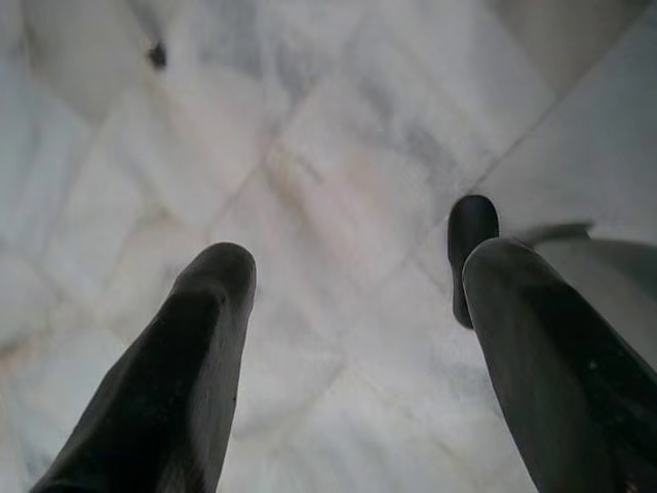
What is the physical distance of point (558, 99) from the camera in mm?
548

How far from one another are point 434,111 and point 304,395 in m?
0.488

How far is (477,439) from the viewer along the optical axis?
636mm

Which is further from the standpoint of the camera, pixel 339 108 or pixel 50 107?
pixel 50 107

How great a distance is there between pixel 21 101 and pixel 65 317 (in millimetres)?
416

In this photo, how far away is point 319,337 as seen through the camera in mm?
659

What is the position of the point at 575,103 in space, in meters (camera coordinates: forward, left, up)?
(0.545, -0.331, 0.194)

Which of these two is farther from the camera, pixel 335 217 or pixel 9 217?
pixel 9 217

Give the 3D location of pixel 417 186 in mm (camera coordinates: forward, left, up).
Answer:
(597, -128, 89)

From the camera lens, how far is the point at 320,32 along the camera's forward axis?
23.43 inches

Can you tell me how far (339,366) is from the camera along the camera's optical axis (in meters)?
0.659

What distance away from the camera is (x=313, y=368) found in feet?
2.196

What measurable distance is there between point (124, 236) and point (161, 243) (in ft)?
0.247

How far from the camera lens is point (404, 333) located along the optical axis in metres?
0.631

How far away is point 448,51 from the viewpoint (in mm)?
564

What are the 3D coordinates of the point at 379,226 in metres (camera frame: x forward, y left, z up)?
(0.618, -0.076, 0.032)

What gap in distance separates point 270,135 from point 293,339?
32.5cm

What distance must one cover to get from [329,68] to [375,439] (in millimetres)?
581

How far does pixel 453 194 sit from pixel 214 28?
0.442 metres

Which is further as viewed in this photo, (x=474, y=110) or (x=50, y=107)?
(x=50, y=107)

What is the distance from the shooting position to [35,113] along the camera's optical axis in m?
0.750
